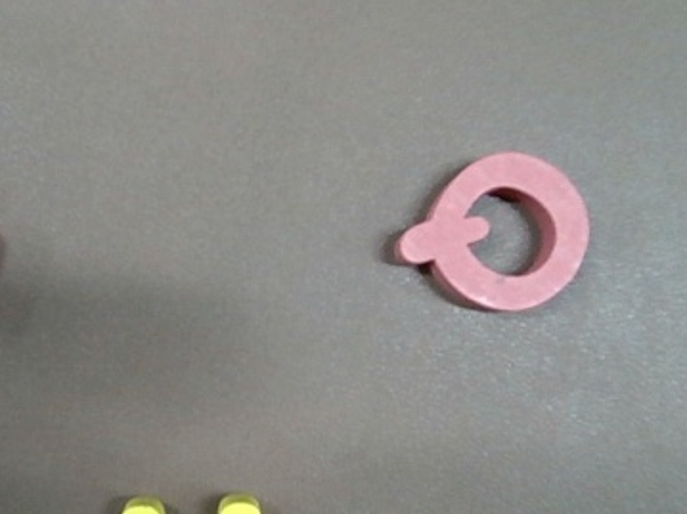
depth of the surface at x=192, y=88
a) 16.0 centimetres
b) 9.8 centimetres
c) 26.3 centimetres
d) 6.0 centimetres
a
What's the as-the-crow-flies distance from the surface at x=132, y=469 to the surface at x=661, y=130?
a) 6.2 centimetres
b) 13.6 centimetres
b
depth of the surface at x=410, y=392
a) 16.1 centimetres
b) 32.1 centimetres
a
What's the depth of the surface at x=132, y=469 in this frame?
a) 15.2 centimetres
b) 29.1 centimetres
a
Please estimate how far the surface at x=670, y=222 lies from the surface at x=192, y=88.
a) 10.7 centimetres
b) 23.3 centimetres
a
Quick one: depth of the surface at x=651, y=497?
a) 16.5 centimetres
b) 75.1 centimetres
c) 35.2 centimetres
a
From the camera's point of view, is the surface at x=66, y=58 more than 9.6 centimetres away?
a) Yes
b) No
a
